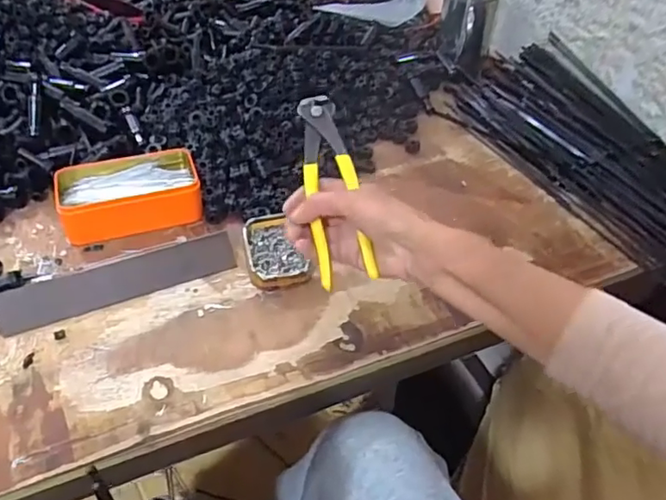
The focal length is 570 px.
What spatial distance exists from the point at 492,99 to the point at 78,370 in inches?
24.01

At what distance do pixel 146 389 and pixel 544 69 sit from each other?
0.646 meters

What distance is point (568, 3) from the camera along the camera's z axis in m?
0.742

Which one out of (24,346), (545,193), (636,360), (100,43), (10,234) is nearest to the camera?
(636,360)

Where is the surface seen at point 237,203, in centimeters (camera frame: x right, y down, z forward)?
(-10.4, -5.1, 61.1)

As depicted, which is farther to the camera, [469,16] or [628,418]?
[469,16]

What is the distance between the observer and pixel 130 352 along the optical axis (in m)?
0.486

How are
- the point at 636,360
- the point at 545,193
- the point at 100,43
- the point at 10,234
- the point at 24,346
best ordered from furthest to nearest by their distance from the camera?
the point at 100,43, the point at 545,193, the point at 10,234, the point at 24,346, the point at 636,360

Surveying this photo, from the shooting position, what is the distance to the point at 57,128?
0.635 metres

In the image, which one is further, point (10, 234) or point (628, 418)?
point (10, 234)

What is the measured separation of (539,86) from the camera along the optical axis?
30.25 inches

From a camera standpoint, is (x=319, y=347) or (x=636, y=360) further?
(x=319, y=347)

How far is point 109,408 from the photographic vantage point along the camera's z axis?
0.447 meters

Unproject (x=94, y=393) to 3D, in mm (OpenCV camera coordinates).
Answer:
(-195, 117, 455)

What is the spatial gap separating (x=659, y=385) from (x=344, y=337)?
0.242 m

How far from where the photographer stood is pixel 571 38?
748 millimetres

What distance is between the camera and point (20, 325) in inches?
19.36

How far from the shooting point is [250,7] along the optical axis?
3.067ft

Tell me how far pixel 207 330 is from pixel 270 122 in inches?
11.02

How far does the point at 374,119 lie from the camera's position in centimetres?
73.4

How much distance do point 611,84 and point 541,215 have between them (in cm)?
22.3

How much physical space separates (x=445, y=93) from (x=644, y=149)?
260 mm

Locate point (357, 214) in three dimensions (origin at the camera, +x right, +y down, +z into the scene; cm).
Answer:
(1.9, -2.8, 44.0)
